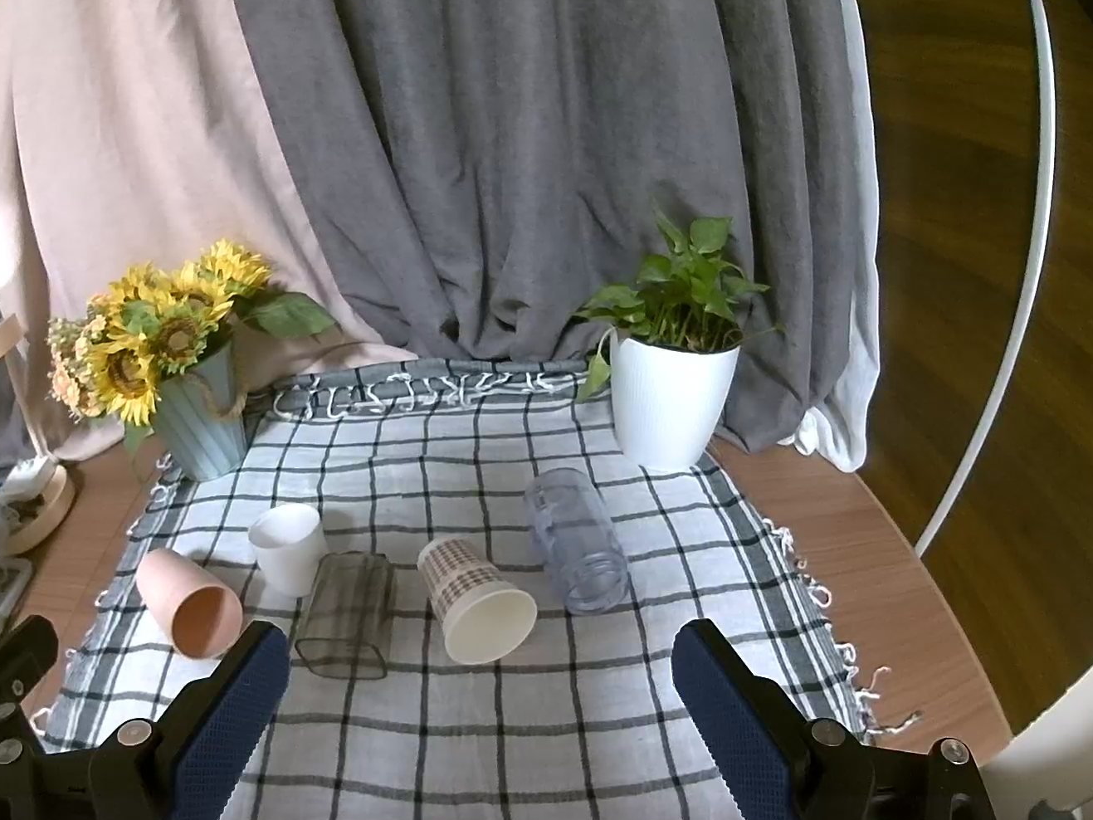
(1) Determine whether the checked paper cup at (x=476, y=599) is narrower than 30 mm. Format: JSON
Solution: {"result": false}
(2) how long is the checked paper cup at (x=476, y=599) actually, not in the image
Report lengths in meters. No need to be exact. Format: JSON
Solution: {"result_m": 0.10}
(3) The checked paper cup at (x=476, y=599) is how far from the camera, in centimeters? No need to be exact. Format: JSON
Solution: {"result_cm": 35}
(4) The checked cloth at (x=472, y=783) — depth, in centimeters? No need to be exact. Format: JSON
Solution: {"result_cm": 30}
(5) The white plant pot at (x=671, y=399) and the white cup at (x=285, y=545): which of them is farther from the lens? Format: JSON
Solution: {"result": "white plant pot"}
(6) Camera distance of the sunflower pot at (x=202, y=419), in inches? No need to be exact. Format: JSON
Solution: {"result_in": 21}
